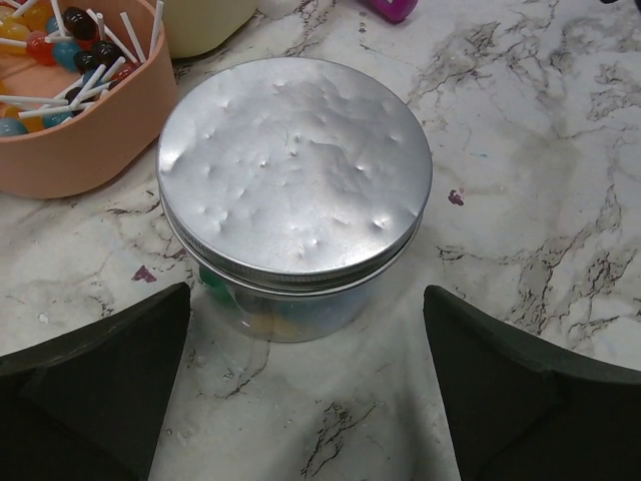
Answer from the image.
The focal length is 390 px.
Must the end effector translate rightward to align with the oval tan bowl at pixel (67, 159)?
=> no
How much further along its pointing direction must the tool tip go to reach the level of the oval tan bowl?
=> About 1.7 inches along the axis.
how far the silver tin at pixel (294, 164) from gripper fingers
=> 2.1 inches from the fingertips.
